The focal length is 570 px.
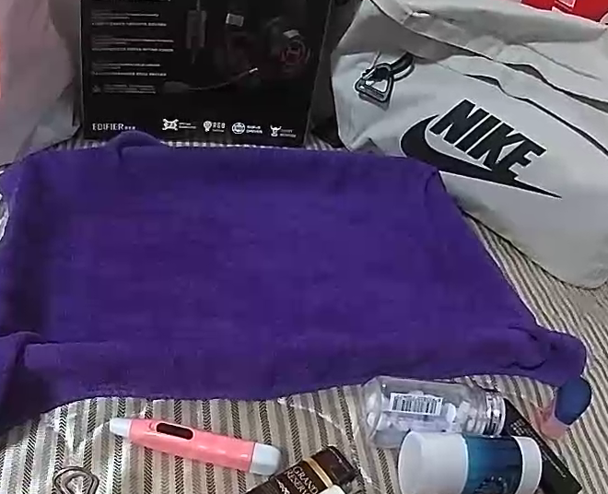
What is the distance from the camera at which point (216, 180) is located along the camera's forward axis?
17.60 inches

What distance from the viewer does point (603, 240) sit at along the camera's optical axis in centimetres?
43.2

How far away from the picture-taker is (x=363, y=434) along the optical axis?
1.000 feet

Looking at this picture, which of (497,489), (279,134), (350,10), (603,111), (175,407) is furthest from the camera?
(279,134)

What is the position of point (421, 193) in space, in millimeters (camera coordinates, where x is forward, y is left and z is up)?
(470, -99, 47)

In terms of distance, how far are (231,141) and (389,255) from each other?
0.643 feet

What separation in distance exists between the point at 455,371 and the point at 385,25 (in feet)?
0.963

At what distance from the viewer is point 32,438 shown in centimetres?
25.9

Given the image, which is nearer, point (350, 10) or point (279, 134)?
point (350, 10)

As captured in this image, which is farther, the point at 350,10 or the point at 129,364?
the point at 350,10

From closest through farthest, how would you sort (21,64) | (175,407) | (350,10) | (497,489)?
(497,489) → (175,407) → (21,64) → (350,10)

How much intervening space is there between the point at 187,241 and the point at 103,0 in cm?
21.9

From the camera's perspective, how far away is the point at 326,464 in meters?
0.274

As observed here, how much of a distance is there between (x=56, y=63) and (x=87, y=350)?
0.936ft

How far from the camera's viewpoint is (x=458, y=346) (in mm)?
329

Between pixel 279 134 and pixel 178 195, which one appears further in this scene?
pixel 279 134

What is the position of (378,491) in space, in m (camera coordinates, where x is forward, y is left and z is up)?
(0.278, -0.042, -0.126)

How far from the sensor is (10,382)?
24.5cm

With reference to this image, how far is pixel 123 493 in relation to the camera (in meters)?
0.247

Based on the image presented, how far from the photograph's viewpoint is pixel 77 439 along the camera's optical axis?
0.265m

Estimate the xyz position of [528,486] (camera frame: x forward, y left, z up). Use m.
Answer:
(0.269, -0.126, -0.121)

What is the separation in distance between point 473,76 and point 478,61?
18 mm

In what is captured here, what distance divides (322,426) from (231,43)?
1.083 feet
